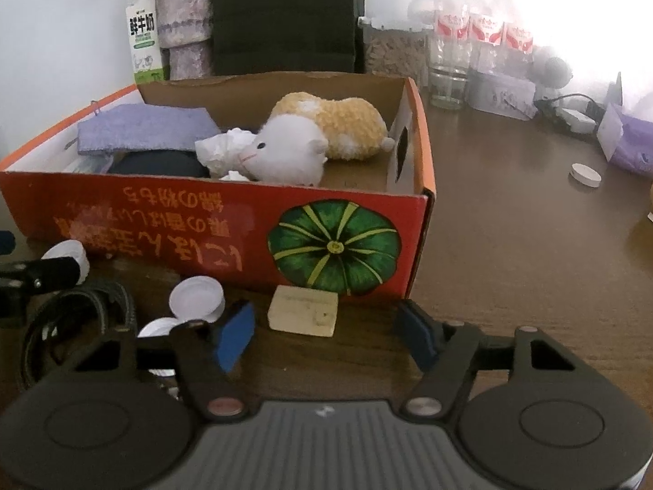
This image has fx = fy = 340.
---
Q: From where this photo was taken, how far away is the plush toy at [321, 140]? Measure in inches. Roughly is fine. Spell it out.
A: Nine inches.
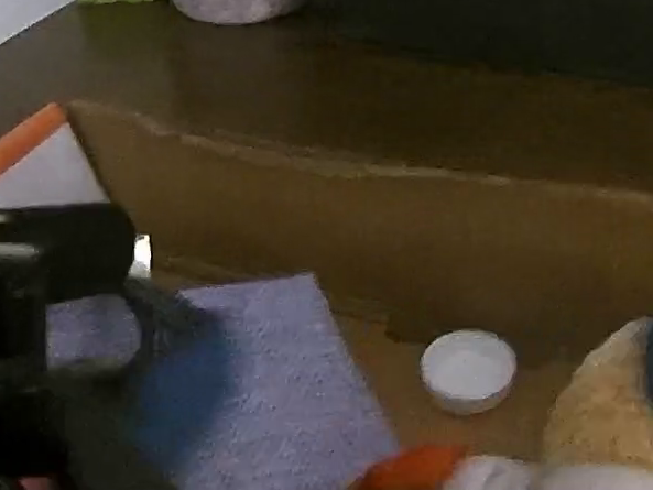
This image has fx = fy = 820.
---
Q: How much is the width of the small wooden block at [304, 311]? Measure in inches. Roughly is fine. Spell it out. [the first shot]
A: One inch.
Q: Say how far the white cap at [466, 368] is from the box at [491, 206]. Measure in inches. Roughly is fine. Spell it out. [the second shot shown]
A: Two inches.
